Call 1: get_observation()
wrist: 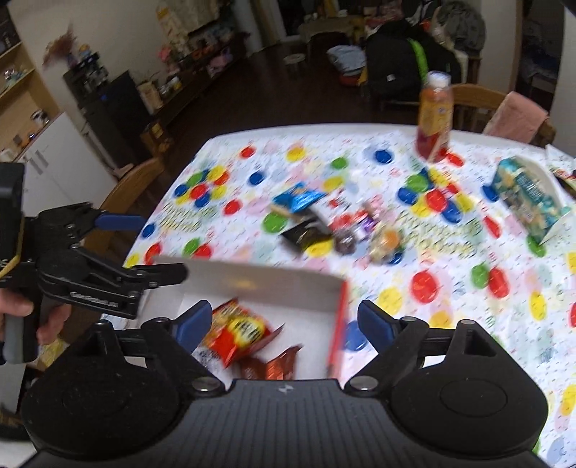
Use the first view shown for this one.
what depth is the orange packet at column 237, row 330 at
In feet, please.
approximately 1.0 ft

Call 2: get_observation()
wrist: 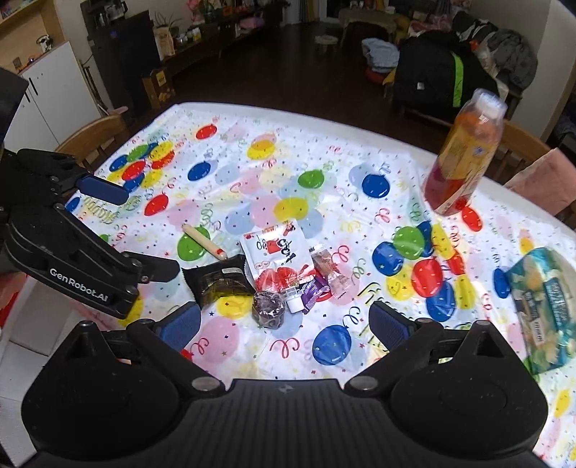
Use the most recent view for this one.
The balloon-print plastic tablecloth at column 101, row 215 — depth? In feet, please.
approximately 1.2 ft

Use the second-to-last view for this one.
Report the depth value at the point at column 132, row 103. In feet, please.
approximately 6.2 ft

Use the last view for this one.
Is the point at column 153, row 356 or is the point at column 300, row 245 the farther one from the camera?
the point at column 300, row 245

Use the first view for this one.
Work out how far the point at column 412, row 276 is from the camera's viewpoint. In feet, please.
approximately 1.2 ft

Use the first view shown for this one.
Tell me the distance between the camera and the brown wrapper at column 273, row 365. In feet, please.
approximately 0.9 ft

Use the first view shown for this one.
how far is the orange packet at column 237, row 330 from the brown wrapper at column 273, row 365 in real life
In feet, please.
approximately 0.2 ft

